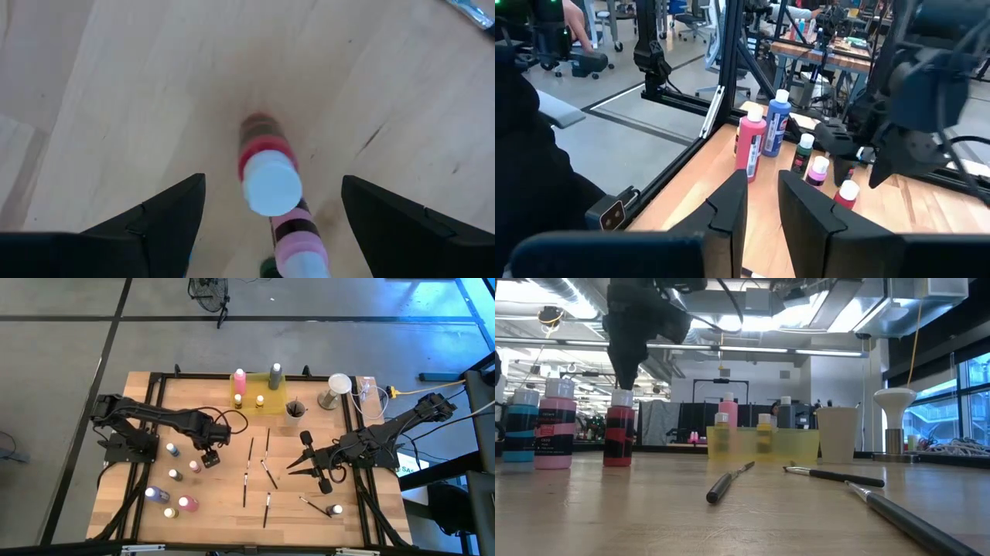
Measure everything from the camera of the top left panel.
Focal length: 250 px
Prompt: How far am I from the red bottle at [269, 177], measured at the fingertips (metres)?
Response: 0.005

